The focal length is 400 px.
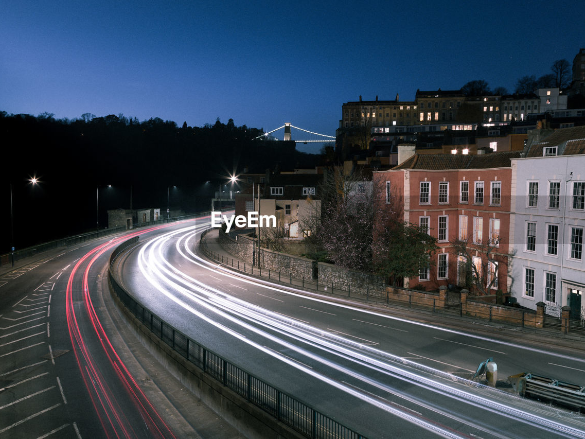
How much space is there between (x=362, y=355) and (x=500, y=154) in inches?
814

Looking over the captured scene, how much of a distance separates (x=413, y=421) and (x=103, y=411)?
10.0 m

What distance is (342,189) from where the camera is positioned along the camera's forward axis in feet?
138

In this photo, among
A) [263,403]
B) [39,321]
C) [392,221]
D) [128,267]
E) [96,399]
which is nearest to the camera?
[263,403]

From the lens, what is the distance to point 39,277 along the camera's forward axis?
36.8 metres

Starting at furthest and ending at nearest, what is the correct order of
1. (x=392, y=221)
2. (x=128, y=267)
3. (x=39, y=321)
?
1. (x=128, y=267)
2. (x=392, y=221)
3. (x=39, y=321)

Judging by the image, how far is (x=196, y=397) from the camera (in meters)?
14.2

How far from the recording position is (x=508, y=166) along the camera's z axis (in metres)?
27.4

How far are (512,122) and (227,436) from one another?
235 ft

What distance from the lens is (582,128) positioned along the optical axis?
2590 centimetres

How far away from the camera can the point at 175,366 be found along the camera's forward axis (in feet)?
51.3

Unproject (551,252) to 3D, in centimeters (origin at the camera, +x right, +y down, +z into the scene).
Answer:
(1581, 202, 2428)

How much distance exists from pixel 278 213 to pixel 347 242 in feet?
72.5

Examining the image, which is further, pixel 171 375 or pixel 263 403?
pixel 171 375

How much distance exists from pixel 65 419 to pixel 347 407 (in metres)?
9.05

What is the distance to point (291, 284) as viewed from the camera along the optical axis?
3172 centimetres

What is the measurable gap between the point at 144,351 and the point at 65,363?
325 cm

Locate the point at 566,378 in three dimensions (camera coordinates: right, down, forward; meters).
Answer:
(10.08, 5.83, 14.61)

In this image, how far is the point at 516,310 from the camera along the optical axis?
66.1ft

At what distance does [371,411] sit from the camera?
40.2 feet

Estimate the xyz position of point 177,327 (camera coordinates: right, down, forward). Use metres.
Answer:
(-6.06, 5.71, 21.11)

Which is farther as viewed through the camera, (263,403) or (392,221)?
(392,221)

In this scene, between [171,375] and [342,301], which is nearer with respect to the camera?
[171,375]
